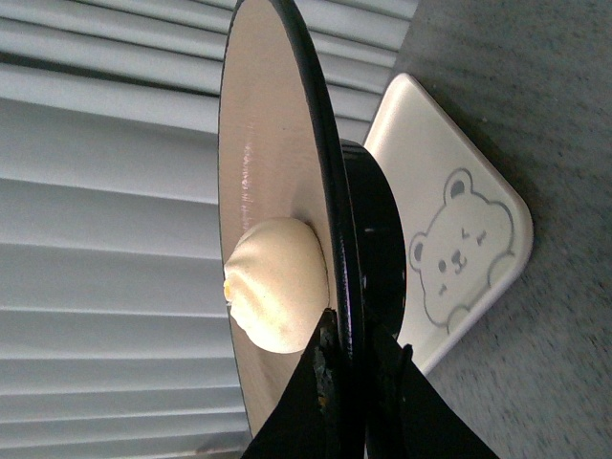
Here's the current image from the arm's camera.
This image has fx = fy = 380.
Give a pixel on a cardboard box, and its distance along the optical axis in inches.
no cardboard box in view
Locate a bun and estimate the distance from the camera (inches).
x=278, y=281, 6.0 inches
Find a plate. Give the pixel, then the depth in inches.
x=269, y=143, 7.7 inches
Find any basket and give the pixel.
can't see any basket
